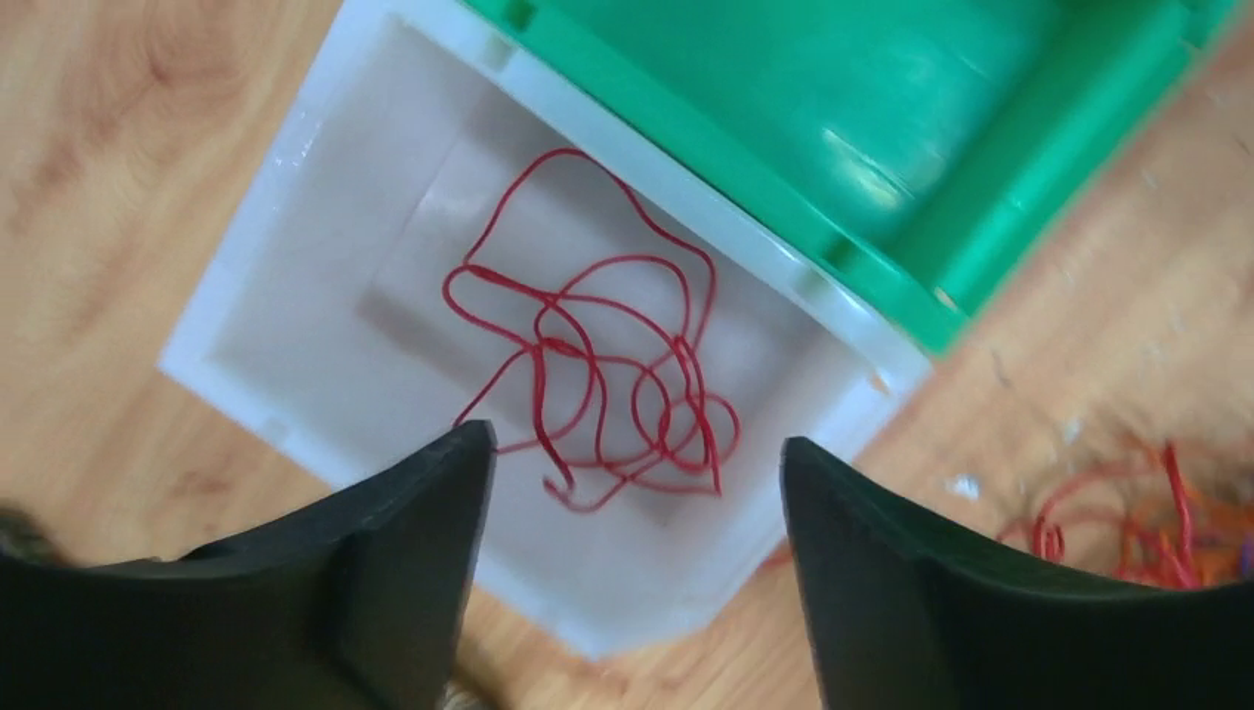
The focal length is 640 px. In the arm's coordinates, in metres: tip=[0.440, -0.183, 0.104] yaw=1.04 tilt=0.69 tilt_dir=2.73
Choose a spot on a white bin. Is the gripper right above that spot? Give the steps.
White bin: at (324, 348)
Where the gripper would land: (662, 368)
Offset right in the picture ≈ -0.104 m
Offset up in the picture ≈ 0.011 m
Picture right, in the arm's axes = (cos(yaw), sin(yaw)) = (cos(1.04), sin(1.04)) = (0.506, 0.862)
Picture up, in the arm's axes = (-sin(yaw), cos(yaw)) = (-0.862, 0.506)
Move = offset right × picture right + offset up × picture up = -0.104 × (0.506, 0.862) + 0.011 × (-0.862, 0.506) = (-0.062, -0.084) m
New position = tip + move = (0.440, -0.183) + (-0.062, -0.084) = (0.378, -0.267) m
Distance to move = √((-0.062)² + (-0.084)²) = 0.104 m
Lined up (within 0.02 m)? 0.104 ≥ 0.02, so no
